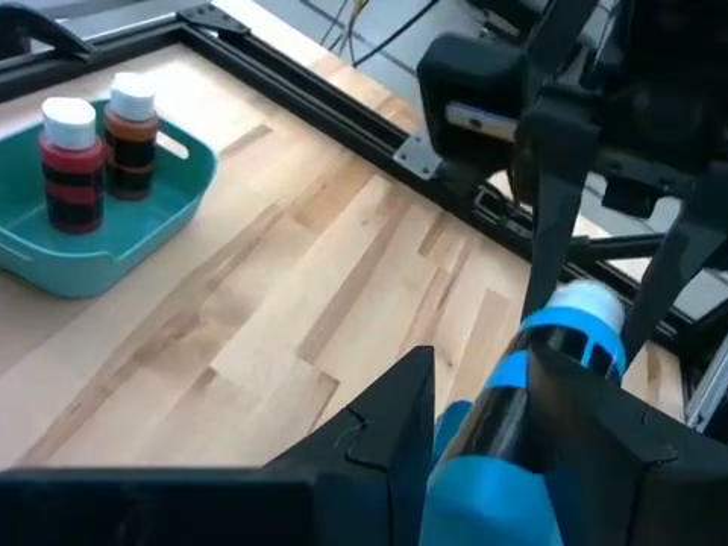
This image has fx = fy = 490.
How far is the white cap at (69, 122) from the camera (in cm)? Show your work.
Physical size ~ 3.2 cm
Edge pixels: (69, 97), (69, 149)
Size in pixels = 149 - 97 = 52 px
Depth = focal length * physical size / size in pixels = 490 * 3.2 / 52 = 30.2 cm
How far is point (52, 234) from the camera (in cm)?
35.4
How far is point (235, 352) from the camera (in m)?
0.365
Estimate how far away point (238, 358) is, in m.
0.363
